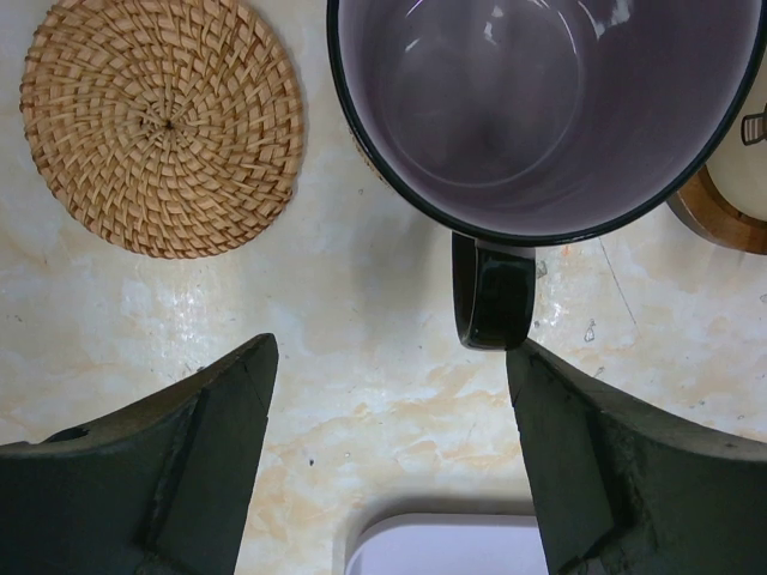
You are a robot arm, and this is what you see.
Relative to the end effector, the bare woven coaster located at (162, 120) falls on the left.
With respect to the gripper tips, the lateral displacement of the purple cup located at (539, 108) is 5.0 centimeters to the right.
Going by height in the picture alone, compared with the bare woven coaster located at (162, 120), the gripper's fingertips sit lower.
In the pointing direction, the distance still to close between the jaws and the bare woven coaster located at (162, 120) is 8.1 centimeters.
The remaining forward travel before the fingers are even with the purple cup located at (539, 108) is 7.1 centimeters.
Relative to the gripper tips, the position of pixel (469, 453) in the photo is lower.
